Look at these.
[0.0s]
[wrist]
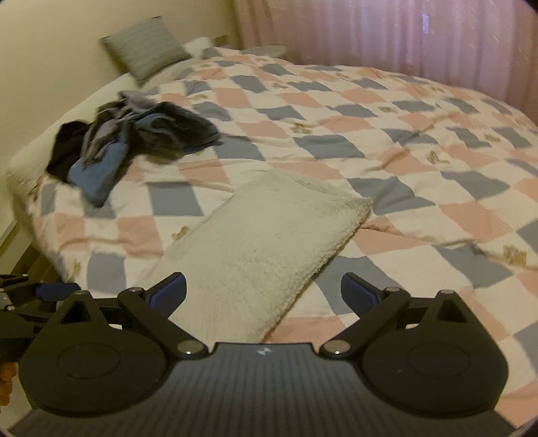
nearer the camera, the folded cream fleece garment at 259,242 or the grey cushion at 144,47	the folded cream fleece garment
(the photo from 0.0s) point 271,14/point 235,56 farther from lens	point 271,14
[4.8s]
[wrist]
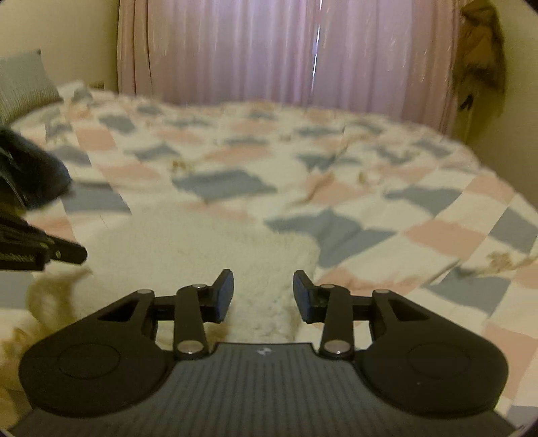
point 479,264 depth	32.4 centimetres
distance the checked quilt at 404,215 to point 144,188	52.2 centimetres
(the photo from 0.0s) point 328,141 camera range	70.3 centimetres
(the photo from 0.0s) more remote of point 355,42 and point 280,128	point 355,42
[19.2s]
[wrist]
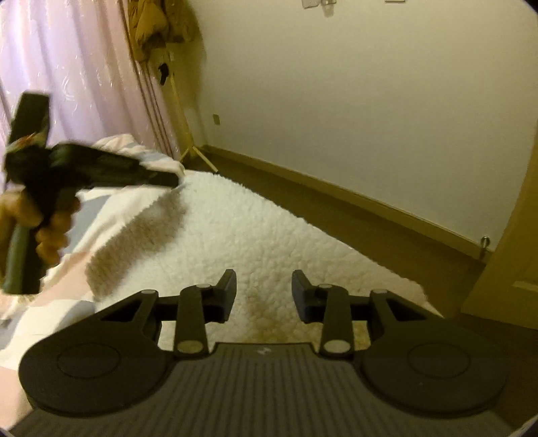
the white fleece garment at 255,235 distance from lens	19.4 centimetres
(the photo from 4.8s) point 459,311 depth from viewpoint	24.5 centimetres
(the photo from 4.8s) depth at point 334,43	133.7 centimetres
